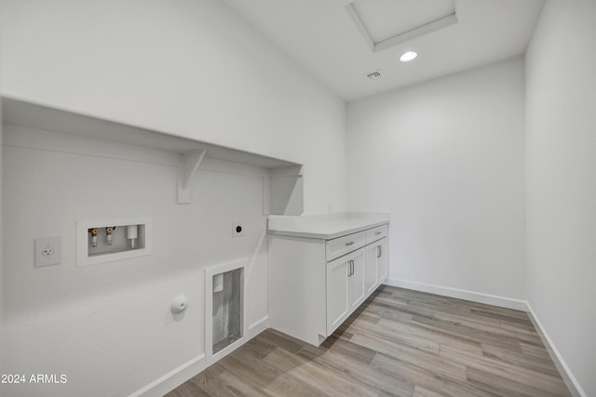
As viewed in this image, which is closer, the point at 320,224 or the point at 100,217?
the point at 100,217

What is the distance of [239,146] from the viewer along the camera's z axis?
176 centimetres

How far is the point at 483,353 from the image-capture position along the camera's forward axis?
1.67 m

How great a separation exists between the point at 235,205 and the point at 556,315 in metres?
2.28

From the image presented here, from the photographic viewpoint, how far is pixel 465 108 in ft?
8.45

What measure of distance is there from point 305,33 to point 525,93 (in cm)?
216

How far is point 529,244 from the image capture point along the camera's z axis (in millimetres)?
2178

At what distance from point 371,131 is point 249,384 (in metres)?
2.93

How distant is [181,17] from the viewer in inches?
55.5

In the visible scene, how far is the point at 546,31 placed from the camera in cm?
167

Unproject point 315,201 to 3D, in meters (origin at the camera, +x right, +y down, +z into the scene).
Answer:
(0.19, 0.03, 2.64)

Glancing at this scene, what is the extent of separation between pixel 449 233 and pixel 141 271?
2.86 meters

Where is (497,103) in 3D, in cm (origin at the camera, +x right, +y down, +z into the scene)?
(204, -97, 242)

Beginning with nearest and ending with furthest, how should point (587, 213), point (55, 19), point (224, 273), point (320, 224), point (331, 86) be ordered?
point (55, 19)
point (587, 213)
point (224, 273)
point (320, 224)
point (331, 86)

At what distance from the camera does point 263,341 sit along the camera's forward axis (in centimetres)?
180

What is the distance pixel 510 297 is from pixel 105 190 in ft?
11.2

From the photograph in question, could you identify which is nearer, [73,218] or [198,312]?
[73,218]

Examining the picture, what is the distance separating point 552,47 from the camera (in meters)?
1.55

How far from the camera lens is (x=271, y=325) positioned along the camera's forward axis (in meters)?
1.99

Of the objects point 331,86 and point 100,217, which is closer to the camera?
point 100,217

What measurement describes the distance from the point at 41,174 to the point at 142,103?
0.53 m

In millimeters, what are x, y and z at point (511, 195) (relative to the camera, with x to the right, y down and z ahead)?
(2123, -28, 2357)

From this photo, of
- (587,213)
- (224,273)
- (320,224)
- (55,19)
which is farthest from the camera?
(320,224)
